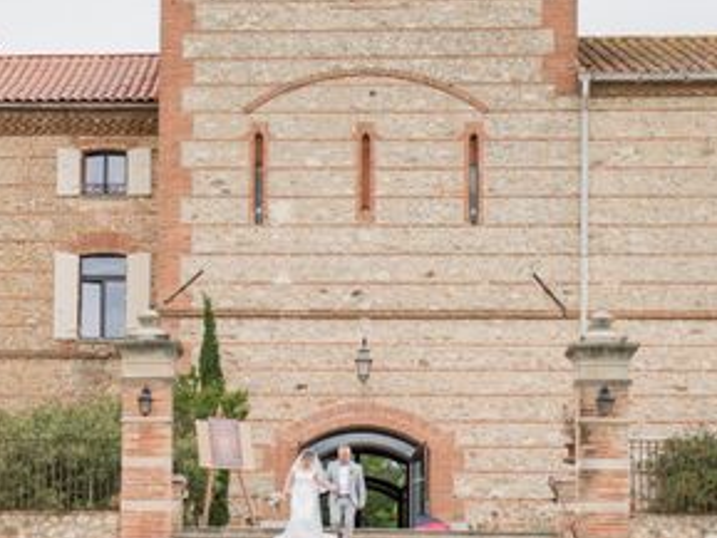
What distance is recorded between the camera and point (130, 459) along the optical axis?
25827 mm

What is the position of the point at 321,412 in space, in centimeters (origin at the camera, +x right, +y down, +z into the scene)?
(-58, 224, 3263)

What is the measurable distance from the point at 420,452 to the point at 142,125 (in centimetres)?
736

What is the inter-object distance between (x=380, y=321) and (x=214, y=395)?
2994mm

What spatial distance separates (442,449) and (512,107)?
18.3ft

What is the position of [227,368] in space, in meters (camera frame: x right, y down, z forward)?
(-2.05, 1.55, 32.66)

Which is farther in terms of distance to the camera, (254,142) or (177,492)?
(254,142)

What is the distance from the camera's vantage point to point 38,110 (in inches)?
1394

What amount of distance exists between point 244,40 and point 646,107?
6.52 metres

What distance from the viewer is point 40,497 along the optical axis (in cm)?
2689

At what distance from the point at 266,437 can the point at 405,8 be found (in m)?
7.23

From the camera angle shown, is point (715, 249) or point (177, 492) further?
point (715, 249)

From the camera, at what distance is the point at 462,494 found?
32.3 meters

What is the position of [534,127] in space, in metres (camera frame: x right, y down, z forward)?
(2.80, -2.25, 33.38)

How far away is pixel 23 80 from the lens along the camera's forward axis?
120ft

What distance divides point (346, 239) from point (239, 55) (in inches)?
136

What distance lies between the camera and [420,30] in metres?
33.5

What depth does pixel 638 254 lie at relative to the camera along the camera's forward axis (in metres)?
33.0

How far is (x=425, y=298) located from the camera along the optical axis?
32.9 meters

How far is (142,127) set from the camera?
35384 millimetres

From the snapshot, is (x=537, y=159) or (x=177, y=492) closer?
(x=177, y=492)
